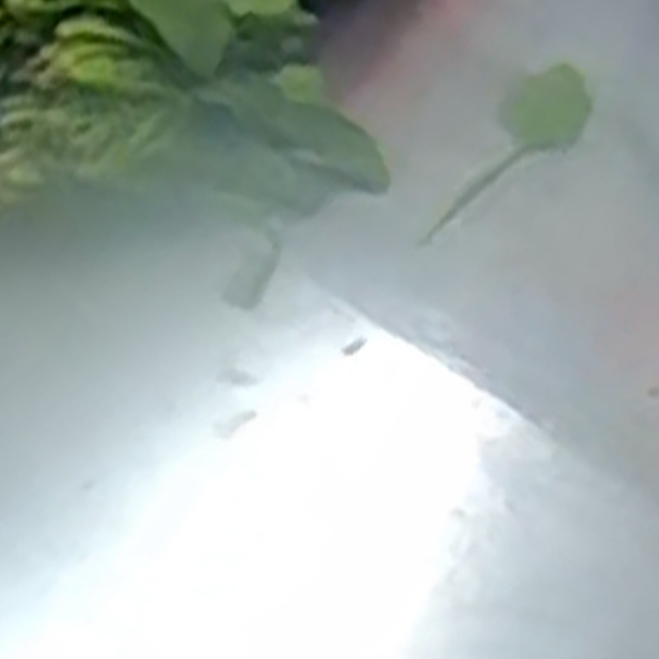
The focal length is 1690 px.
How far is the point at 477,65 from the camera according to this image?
112.4 cm

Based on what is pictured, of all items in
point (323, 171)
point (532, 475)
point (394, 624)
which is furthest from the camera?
point (323, 171)

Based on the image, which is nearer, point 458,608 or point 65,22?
point 458,608

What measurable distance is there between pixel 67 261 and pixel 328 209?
0.484ft

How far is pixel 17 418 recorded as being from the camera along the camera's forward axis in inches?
28.43

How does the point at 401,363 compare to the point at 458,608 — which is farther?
the point at 401,363

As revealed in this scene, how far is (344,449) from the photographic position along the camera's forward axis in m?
0.738

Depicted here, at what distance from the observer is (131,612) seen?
657 millimetres

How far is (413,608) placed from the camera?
674 millimetres

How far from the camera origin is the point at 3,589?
654 millimetres

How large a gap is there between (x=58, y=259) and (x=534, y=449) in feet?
0.766

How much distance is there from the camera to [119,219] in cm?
78.8

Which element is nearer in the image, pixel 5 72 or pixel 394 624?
pixel 394 624

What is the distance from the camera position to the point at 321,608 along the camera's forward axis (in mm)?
673

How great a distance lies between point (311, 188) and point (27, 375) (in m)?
0.193

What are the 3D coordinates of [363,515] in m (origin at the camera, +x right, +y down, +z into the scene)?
(0.014, 0.078, 0.709)

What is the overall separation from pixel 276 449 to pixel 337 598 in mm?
81

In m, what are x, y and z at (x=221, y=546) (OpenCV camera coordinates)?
(-0.044, 0.089, 0.687)

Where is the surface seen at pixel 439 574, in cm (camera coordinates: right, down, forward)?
(4.5, 10.0, 68.9)

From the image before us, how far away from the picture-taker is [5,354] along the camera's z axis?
2.445 ft

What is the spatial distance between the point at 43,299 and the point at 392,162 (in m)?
0.234

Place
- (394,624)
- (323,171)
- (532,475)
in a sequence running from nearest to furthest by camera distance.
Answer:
(394,624)
(532,475)
(323,171)

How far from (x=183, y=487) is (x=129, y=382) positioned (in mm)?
65
